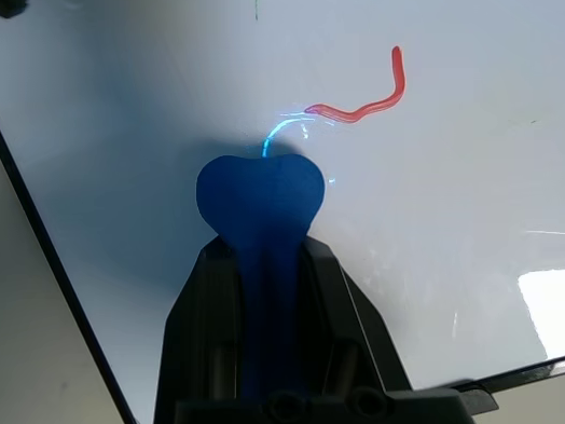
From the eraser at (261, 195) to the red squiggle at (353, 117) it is 0.04 m.
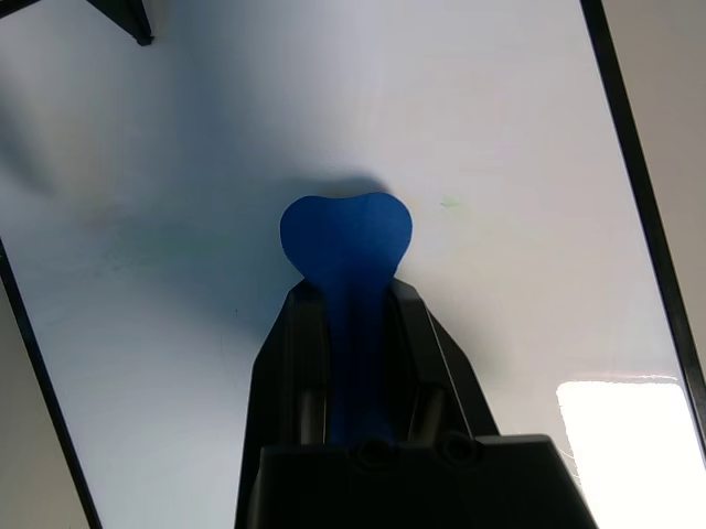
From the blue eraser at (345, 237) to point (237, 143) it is 0.05 m.
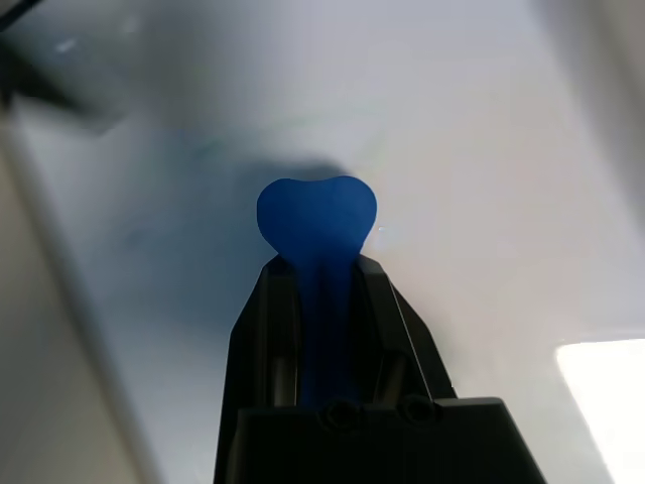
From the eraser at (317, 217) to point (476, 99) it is 0.07 m.
